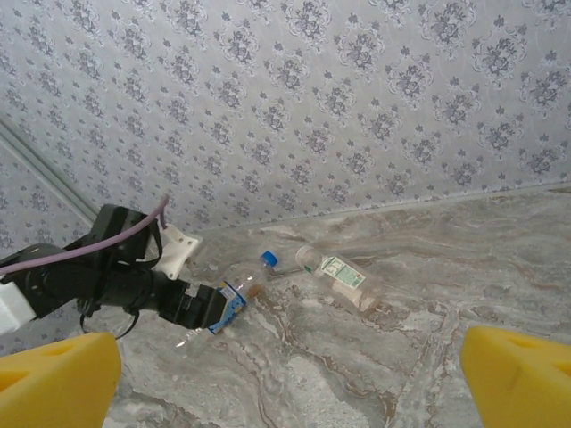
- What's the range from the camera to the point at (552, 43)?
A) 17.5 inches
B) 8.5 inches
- A
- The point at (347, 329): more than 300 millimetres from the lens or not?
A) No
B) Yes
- B
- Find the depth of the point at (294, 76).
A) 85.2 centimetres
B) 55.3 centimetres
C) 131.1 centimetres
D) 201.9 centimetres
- B
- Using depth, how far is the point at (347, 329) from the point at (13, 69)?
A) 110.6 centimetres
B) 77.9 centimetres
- B
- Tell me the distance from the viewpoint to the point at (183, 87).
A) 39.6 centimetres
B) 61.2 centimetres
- B
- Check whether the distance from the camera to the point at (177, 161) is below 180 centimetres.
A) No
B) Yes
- B
